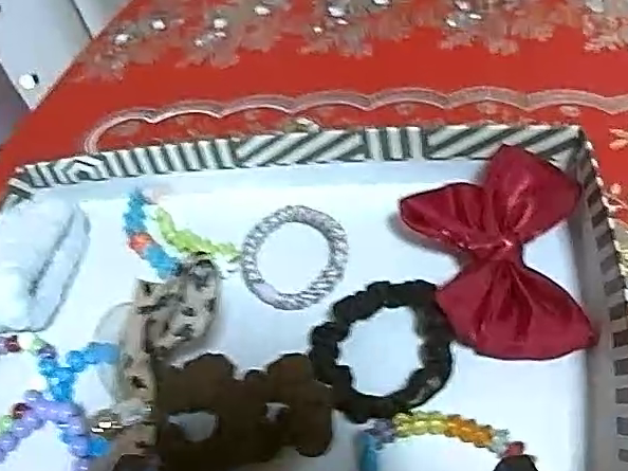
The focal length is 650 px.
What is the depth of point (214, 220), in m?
0.348
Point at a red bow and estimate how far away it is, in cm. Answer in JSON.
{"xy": [504, 308], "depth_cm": 25.7}
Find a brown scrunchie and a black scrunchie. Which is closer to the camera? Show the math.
Brown scrunchie: at (240, 403), depth ≈ 24.9 cm
Black scrunchie: at (374, 299), depth ≈ 28.1 cm
Depths: 24.9 < 28.1
Closer: brown scrunchie
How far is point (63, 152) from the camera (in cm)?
44.4
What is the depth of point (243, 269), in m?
0.322
